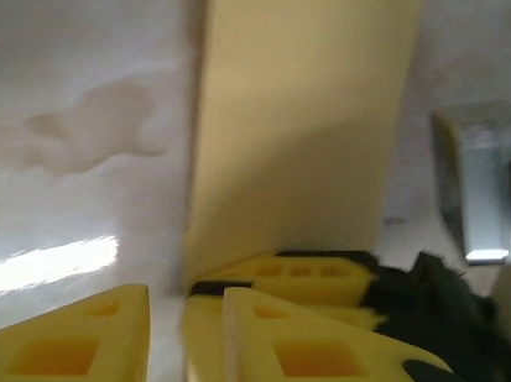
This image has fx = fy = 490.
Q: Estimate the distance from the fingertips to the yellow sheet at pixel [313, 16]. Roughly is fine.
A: ~123 millimeters
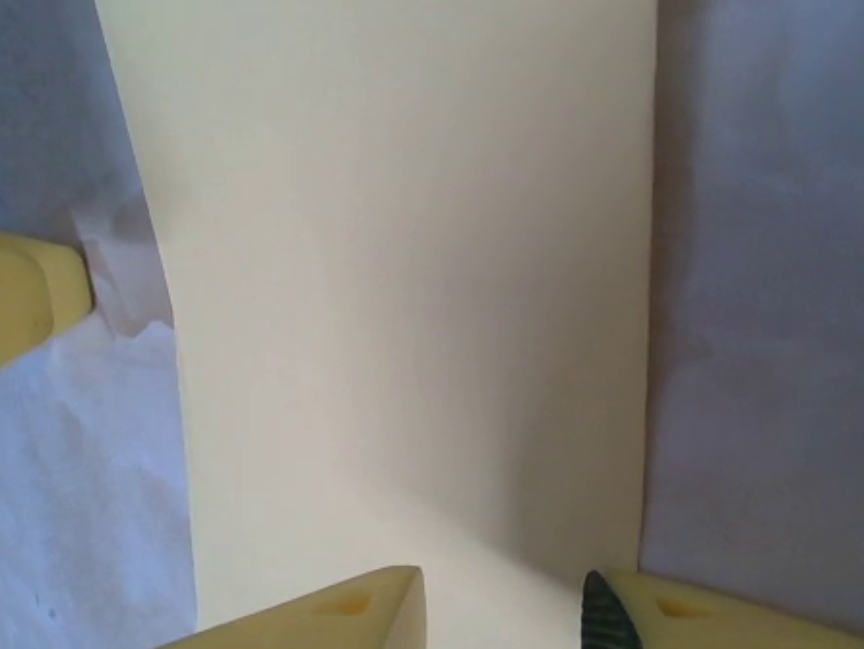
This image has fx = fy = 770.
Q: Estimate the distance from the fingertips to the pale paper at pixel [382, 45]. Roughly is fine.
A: ~71 millimeters
